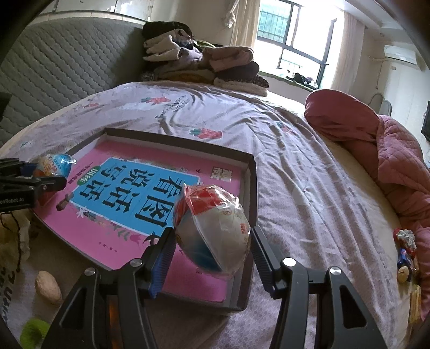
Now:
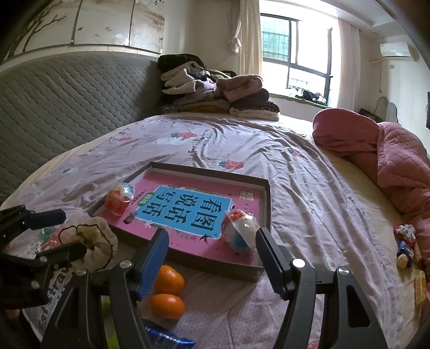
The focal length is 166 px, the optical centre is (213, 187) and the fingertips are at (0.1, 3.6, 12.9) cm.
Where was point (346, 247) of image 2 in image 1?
[352, 257]
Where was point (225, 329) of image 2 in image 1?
out of view
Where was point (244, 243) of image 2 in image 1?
[210, 255]
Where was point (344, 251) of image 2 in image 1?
[350, 263]
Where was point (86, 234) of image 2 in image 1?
[10, 225]
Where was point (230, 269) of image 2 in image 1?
[187, 302]
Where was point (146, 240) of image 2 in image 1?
[58, 237]
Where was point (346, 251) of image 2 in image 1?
[352, 263]
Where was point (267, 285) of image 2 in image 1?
[245, 324]
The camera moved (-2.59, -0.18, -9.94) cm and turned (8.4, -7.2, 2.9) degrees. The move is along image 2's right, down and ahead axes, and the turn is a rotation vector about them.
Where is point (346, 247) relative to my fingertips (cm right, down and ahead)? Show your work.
Same point in image 1: (352, 257)
Lens distortion: too large to triangulate
Estimated depth: about 20.9 cm
Right of the camera: about 23.8 cm
Down from the camera: about 10.6 cm
Offset = (right, down, depth) - fingertips = (23.8, 10.6, 20.9) - (0.1, 3.6, 12.9) = (23.7, 7.0, 8.0) cm
Between the fingers? no
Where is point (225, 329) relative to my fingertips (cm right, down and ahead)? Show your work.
Same point in image 1: out of view, so can't triangulate
Estimated depth: about 13.2 cm
Right of the camera: about 1.4 cm
Down from the camera: about 15.6 cm
Offset = (right, down, depth) - fingertips = (1.4, 15.6, 13.2) - (0.1, 3.6, 12.9) = (1.3, 12.0, 0.3) cm
Between the fingers? no
